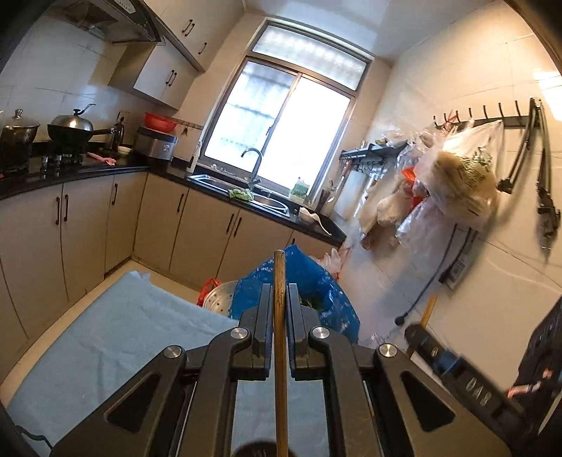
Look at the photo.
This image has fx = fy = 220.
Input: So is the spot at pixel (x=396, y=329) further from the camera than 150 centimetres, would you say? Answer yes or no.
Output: No.
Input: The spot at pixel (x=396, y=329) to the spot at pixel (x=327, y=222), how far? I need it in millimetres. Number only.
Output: 1149
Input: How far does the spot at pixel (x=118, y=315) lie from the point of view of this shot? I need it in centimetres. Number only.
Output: 30.7
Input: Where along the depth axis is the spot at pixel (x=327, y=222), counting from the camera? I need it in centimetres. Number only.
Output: 168.9
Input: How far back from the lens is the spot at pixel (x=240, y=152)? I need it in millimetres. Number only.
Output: 1891
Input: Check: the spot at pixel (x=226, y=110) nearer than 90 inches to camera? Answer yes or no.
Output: Yes.
